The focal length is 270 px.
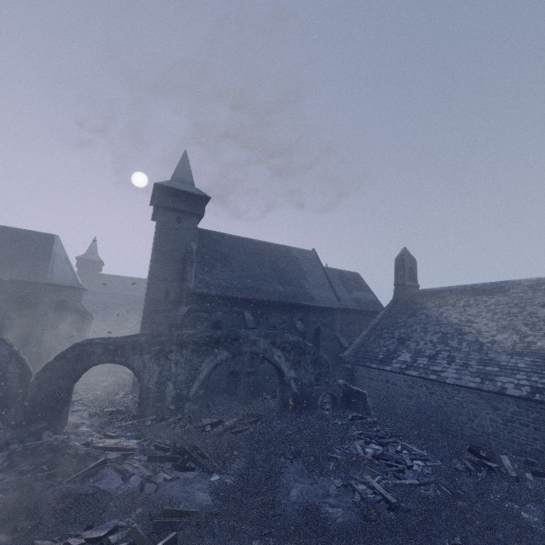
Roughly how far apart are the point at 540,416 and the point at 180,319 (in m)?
18.2

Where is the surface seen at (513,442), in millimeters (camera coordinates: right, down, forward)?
(10504, 7418, 11898)

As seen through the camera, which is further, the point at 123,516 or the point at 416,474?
the point at 416,474

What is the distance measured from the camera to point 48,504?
6.90 metres

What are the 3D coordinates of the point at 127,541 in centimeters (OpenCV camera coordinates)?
(-318, 588, 597)

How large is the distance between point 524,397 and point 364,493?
8.58 meters

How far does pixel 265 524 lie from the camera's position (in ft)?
23.1

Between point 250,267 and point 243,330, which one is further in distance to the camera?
point 250,267

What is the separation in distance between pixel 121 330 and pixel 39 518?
33363 mm

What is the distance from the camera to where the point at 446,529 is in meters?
7.01

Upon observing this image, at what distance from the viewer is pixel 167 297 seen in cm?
2030

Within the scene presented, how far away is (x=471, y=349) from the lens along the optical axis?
15.3 m

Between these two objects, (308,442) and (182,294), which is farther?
(182,294)

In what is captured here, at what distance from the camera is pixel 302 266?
1040 inches

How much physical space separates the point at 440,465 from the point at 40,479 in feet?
44.1

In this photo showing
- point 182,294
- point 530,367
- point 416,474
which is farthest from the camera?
point 182,294

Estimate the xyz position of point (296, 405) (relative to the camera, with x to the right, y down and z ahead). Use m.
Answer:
(1.40, 7.70, 15.74)

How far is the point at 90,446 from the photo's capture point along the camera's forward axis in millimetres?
9547

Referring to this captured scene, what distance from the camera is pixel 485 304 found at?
17.6m

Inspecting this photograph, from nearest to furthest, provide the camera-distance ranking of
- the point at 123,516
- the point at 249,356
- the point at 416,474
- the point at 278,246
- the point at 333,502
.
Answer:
the point at 123,516
the point at 333,502
the point at 416,474
the point at 249,356
the point at 278,246

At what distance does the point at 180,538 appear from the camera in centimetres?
638

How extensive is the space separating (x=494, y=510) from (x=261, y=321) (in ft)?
49.6

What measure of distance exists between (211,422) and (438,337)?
14.7m
